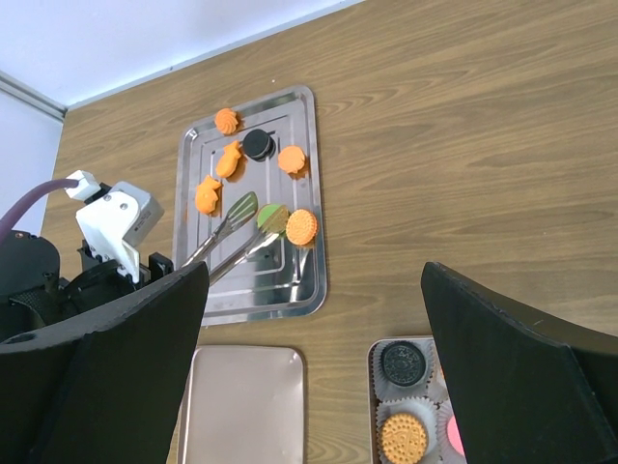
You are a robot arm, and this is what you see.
If I add a logo on one half, which half makes it overlap the round orange cookie seen at [402, 434], right or left? Right
Relative to the gripper in the camera image, which side does the round orange cookie seen at [402, 434] leave unoccupied, left or right? Left
